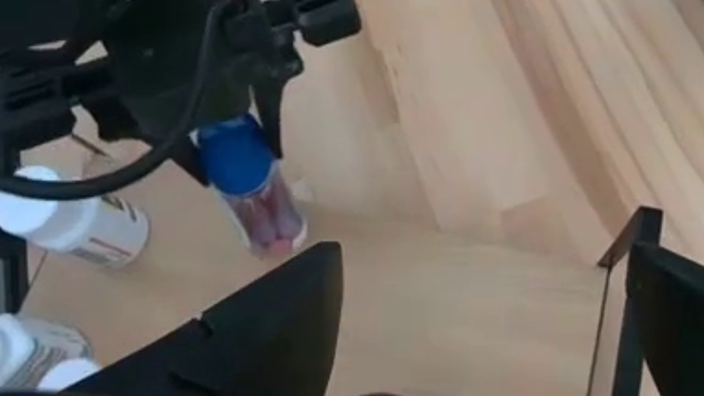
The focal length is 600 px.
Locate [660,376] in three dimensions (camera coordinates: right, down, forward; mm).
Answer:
(49, 28, 90)

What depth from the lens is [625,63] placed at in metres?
0.467

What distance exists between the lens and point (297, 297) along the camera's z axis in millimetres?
84

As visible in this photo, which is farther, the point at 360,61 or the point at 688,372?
the point at 360,61

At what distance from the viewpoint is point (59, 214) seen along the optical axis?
39.1cm

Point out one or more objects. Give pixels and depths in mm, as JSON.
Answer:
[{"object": "bottle", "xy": [247, 186], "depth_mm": 356}]

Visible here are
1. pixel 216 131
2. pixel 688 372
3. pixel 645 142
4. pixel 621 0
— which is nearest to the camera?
pixel 688 372

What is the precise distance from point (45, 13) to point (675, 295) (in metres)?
0.214

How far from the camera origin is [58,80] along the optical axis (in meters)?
0.305

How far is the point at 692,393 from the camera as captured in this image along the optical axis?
8.1 centimetres

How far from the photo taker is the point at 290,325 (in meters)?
0.080

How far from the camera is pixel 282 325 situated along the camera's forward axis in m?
0.077

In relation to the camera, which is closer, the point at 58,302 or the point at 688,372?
the point at 688,372

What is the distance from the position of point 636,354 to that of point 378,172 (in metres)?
0.284

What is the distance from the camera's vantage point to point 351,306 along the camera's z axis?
41.4cm

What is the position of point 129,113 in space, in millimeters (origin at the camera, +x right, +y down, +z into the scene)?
(-108, -42, 310)

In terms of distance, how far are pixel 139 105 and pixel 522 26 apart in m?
0.342

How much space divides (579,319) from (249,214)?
21.7cm
